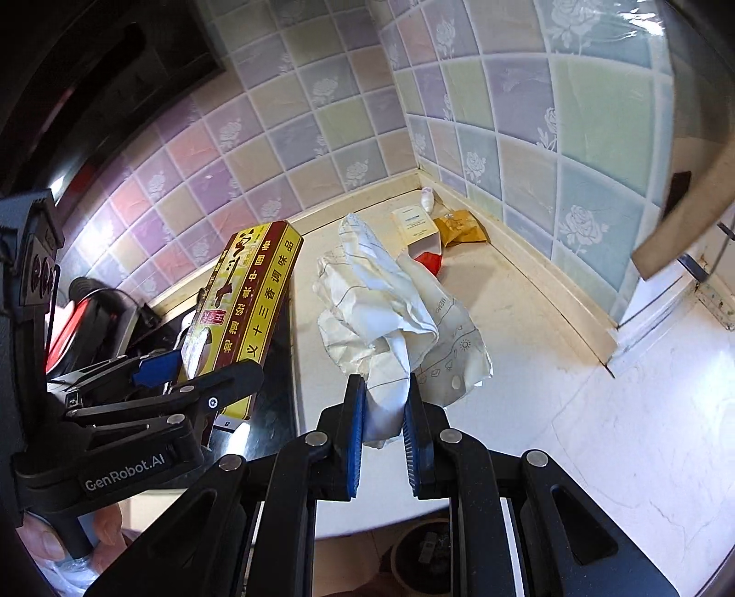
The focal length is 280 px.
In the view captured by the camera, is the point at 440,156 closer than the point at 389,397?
No

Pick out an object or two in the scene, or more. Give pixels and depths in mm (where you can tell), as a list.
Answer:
- crumpled white paper bag (391, 312): 111 mm
- round bin (425, 554)
- red wrapper (431, 263)
- white counter (620, 413)
- small white bottle (427, 200)
- orange packet (462, 230): 419 mm

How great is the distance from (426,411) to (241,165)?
23.59 inches

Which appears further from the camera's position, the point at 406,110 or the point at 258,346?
the point at 406,110

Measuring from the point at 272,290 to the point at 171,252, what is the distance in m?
0.607

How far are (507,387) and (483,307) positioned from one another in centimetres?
11.2

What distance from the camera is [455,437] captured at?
0.077 m

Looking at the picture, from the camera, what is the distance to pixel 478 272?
388 mm

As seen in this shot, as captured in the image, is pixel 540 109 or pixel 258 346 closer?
pixel 258 346

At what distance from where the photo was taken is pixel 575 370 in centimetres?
25.7

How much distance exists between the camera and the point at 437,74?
30.9 centimetres

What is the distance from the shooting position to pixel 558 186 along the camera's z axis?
23.6 cm

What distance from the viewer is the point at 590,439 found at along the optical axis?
0.207 m

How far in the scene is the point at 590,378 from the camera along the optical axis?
0.802ft

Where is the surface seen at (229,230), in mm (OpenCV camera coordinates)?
(-328, -194, 579)

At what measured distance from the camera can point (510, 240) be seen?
14.21 inches

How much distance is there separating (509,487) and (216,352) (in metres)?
0.148

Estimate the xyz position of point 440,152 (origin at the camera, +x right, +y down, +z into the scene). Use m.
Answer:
(0.121, -0.293, 0.447)
